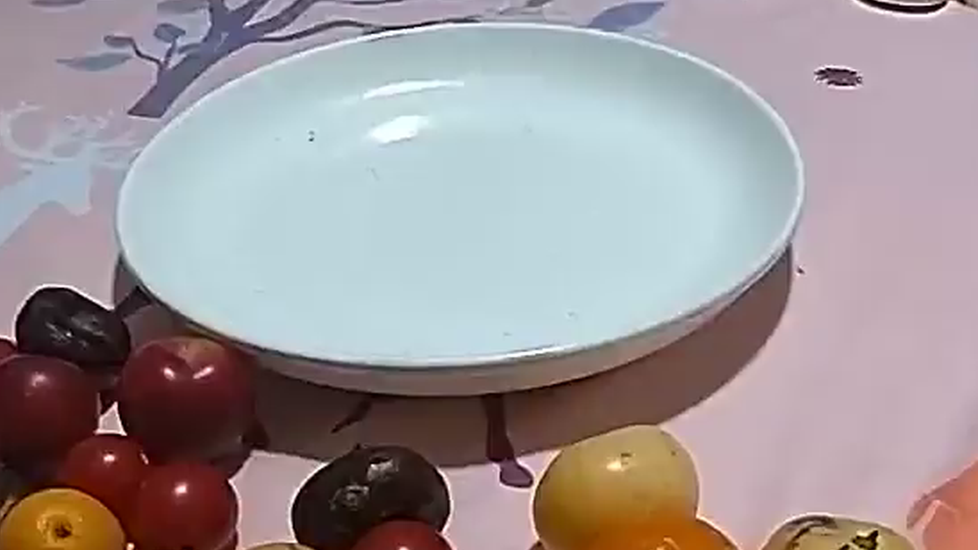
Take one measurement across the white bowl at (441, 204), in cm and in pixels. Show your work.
Real size ≈ 25.0 cm
Edges: (118, 208), (800, 208)
Size in the image = 800 - 118 = 682 px
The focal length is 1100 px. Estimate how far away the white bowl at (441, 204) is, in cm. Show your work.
Distance = focal length · real size / size in the image = 1100 · 25.0 / 682 = 40.3 cm
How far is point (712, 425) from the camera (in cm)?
33.4
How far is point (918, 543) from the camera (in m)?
0.28
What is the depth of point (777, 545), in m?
0.25
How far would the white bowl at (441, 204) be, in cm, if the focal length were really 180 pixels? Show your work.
Distance = focal length · real size / size in the image = 180 · 25.0 / 682 = 6.6 cm
